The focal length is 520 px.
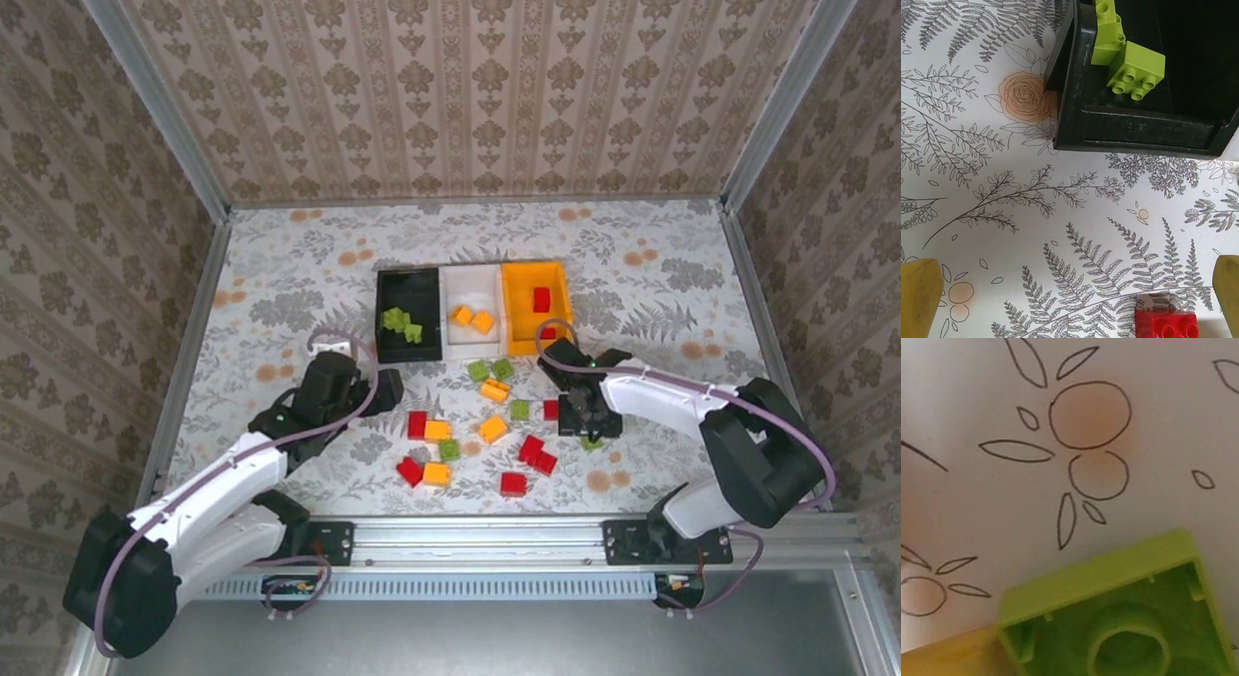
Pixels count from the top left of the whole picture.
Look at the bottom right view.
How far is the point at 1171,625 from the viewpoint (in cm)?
8.7

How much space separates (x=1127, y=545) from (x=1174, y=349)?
0.034 metres

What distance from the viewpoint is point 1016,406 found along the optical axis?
81mm

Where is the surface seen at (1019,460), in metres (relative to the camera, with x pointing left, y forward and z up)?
(0.008, 0.084, 0.007)

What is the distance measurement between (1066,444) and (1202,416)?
0.022 meters

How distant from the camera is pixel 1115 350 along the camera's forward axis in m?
0.077

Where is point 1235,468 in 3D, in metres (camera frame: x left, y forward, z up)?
(-0.027, 0.084, 0.006)

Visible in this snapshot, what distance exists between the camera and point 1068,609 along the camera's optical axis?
0.087 m

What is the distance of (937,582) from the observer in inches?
3.66

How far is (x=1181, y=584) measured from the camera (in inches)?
3.30

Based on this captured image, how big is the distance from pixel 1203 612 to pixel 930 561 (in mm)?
46

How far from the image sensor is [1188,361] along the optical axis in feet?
0.253

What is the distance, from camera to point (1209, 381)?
78 mm

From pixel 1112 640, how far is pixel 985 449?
37 mm
